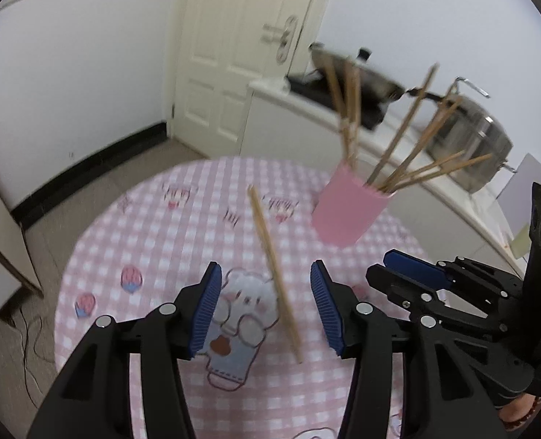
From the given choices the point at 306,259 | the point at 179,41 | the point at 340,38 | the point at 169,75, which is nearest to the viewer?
the point at 306,259

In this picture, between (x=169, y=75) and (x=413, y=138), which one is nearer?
(x=413, y=138)

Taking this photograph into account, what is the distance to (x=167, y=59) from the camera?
3.732ft

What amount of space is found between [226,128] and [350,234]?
3.941 feet

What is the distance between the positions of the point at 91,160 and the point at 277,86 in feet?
4.349

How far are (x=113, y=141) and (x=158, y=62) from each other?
0.628 m

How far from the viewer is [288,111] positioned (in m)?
0.512

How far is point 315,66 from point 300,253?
1.822ft

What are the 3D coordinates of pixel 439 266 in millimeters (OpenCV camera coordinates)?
(126, 37, 132)

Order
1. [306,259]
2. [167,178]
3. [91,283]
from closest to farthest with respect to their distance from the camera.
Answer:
[91,283], [306,259], [167,178]

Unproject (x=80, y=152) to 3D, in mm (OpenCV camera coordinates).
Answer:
(-1208, -409, 1009)

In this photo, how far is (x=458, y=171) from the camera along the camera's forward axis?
1.527ft

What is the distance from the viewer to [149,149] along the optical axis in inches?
56.07

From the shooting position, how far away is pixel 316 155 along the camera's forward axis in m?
0.545

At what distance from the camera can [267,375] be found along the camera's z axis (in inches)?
7.12

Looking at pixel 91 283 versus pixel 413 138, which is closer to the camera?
pixel 91 283

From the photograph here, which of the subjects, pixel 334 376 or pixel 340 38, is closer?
pixel 334 376

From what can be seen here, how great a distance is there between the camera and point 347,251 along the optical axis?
0.310m

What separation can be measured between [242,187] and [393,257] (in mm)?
248

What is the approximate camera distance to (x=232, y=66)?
1005mm

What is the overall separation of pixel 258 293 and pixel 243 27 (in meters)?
1.207

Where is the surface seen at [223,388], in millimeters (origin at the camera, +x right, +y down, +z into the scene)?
(-42, 157, 163)

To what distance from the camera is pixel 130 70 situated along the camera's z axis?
3.208 feet
